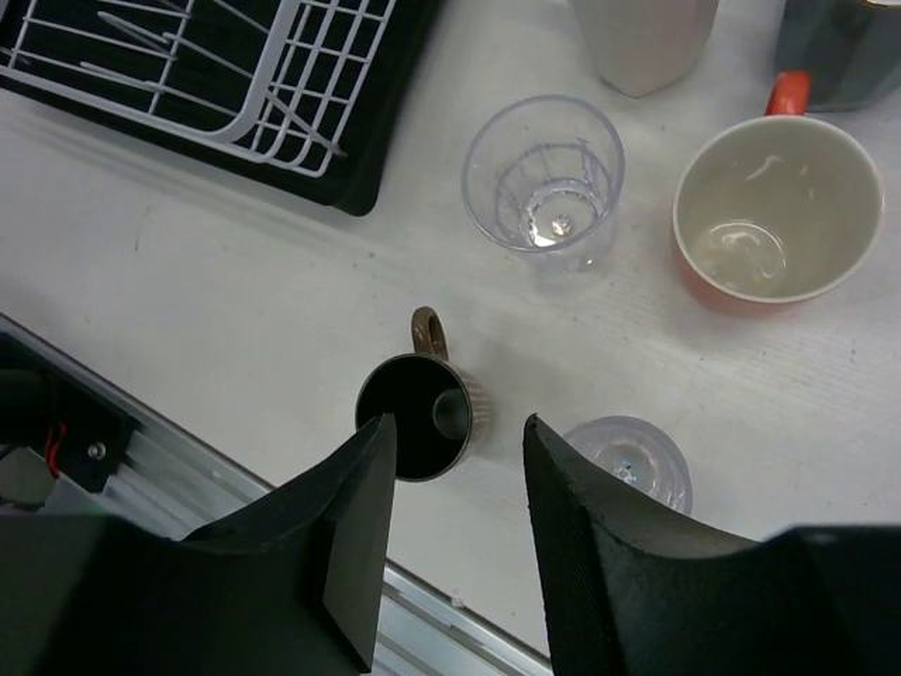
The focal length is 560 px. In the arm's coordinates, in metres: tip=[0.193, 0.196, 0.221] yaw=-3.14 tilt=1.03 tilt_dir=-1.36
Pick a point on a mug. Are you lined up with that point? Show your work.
Mug: at (780, 200)
Spot straight below the gripper: (567, 412)
Offset right in the picture ≈ 0.116 m
Offset up in the picture ≈ 0.106 m
Picture right, in the arm's axes = (cos(yaw), sin(yaw)) = (cos(-3.14), sin(-3.14)) = (-1.000, -0.002)
Picture up, in the arm's axes = (-sin(yaw), cos(yaw)) = (0.002, -1.000)
Move = offset right × picture right + offset up × picture up = 0.116 × (-1.000, -0.002) + 0.106 × (0.002, -1.000) = (-0.116, -0.106) m
Goal = tip + move = (0.193, 0.196) + (-0.116, -0.106) = (0.077, 0.090) m
Distance to move = √((-0.116)² + (-0.106)²) = 0.157 m
Lined up (within 0.02 m)? 0.157 ≥ 0.02, so no
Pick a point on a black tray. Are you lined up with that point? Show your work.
Black tray: at (348, 183)
Spot straight below the gripper: (567, 412)
Offset right in the picture ≈ -0.134 m
Offset up in the picture ≈ 0.148 m
Picture right, in the arm's axes = (cos(yaw), sin(yaw)) = (cos(-3.14), sin(-3.14)) = (-1.000, -0.002)
Picture up, in the arm's axes = (-sin(yaw), cos(yaw)) = (0.002, -1.000)
Move = offset right × picture right + offset up × picture up = -0.134 × (-1.000, -0.002) + 0.148 × (0.002, -1.000) = (0.134, -0.148) m
Goal = tip + move = (0.193, 0.196) + (0.134, -0.148) = (0.327, 0.048) m
Distance to move = √(0.134² + (-0.148)²) = 0.200 m
Lined up (within 0.02 m)? 0.200 ≥ 0.02, so no
